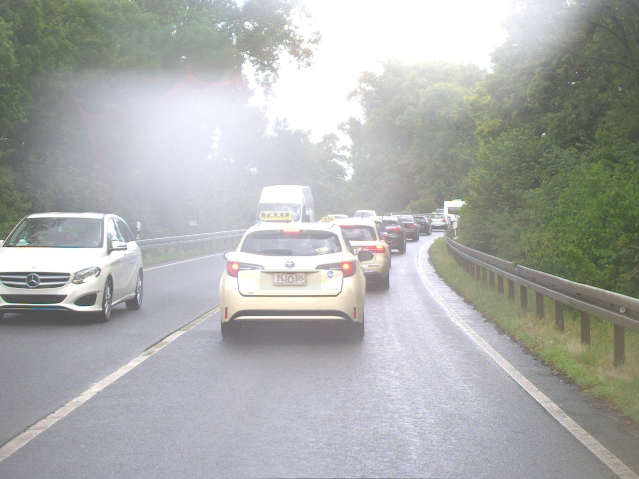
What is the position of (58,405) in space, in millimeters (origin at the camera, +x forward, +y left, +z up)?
(10953, 2082, -1316)

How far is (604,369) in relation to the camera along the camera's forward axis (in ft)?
43.0

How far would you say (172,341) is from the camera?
1639cm

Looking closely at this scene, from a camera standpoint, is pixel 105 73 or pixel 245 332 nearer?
pixel 245 332

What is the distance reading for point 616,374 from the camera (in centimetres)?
1260

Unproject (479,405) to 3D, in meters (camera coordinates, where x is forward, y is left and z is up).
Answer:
(10.98, -1.28, -1.32)

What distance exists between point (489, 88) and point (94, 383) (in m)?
41.1

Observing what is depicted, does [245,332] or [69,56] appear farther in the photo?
[69,56]

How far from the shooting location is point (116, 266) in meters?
20.1

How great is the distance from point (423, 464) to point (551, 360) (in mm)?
6026

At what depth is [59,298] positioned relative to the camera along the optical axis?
19772 millimetres

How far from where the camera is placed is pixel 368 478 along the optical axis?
797 centimetres

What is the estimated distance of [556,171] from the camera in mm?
35059

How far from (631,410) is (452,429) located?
4.91 ft

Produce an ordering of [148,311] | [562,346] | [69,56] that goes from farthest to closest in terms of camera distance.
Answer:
[69,56], [148,311], [562,346]

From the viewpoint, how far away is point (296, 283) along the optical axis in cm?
1581

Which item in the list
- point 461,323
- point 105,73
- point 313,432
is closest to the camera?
point 313,432

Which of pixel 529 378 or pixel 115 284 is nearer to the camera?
pixel 529 378

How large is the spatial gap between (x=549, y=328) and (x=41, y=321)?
7094mm

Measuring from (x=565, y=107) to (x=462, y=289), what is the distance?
17.6 meters

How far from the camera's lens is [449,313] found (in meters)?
21.1

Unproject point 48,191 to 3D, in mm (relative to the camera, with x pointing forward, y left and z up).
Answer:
(44962, 8889, 1575)

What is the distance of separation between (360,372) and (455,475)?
514 cm
